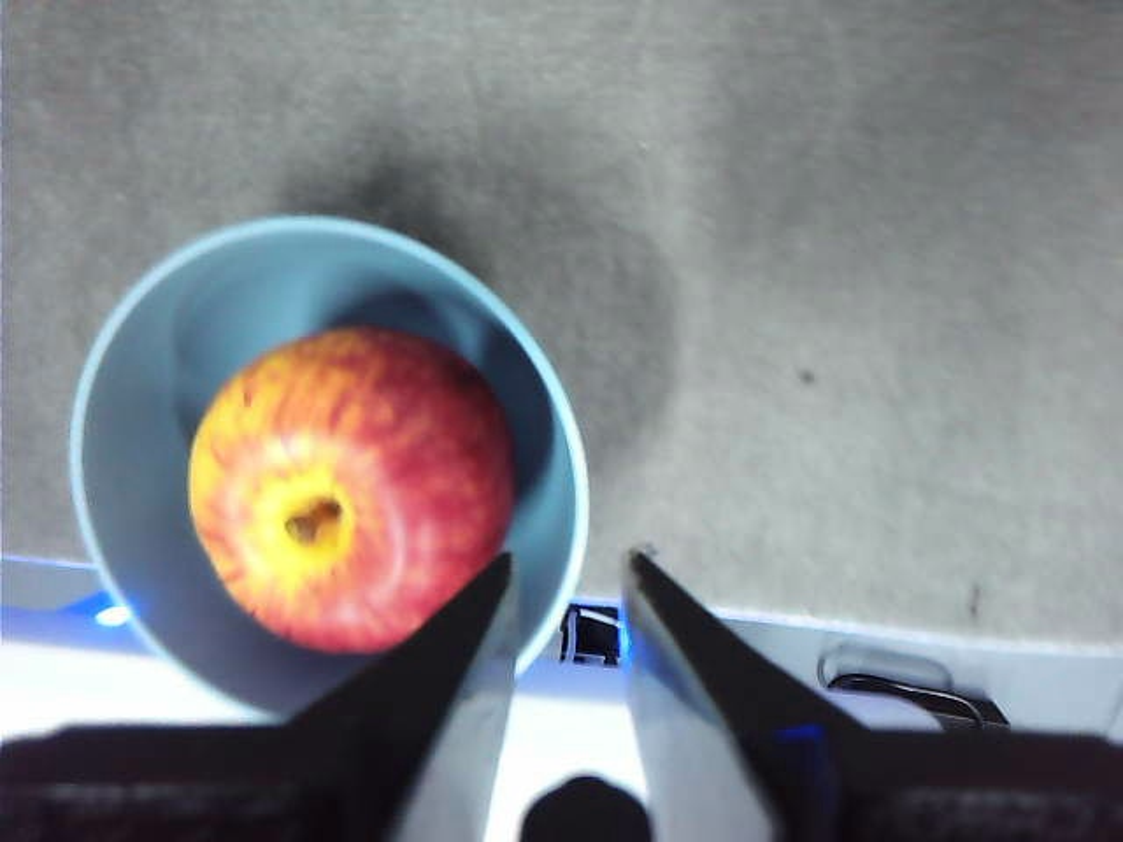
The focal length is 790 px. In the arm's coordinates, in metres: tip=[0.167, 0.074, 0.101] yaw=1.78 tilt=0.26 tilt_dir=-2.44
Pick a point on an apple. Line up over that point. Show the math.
Apple: pixel (353, 469)
Going straight down, the gripper lands at: (597, 507)
Offset right in the picture ≈ -0.050 m
Offset up in the picture ≈ 0.010 m
Picture right, in the arm's axes = (cos(yaw), sin(yaw)) = (cos(1.78), sin(1.78)) = (-0.208, 0.978)
Picture up, in the arm's axes = (-sin(yaw), cos(yaw)) = (-0.978, -0.208)
Move = offset right · picture right + offset up · picture up = -0.050 · (-0.208, 0.978) + 0.010 · (-0.978, -0.208) = (0.001, -0.051) m
Target = tip + move = (0.167, 0.074) + (0.001, -0.051) = (0.168, 0.023) m
Distance to move = √(0.001² + (-0.051)²) = 0.051 m
Lined up to begin with (within 0.02 m)? 0.051 ≥ 0.02, so no
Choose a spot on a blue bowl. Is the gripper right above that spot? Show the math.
Blue bowl: pixel (258, 285)
Going straight down, the gripper lands at: (597, 507)
Offset right in the picture ≈ -0.088 m
Offset up in the picture ≈ 0.048 m
Picture right, in the arm's axes = (cos(yaw), sin(yaw)) = (cos(1.78), sin(1.78)) = (-0.208, 0.978)
Picture up, in the arm's axes = (-sin(yaw), cos(yaw)) = (-0.978, -0.208)
Move = offset right · picture right + offset up · picture up = -0.088 · (-0.208, 0.978) + 0.048 · (-0.978, -0.208) = (-0.029, -0.096) m
Target = tip + move = (0.167, 0.074) + (-0.029, -0.096) = (0.138, -0.022) m
Distance to move = √((-0.029)² + (-0.096)²) = 0.100 m
Lined up (within 0.02 m)? 0.100 ≥ 0.02, so no
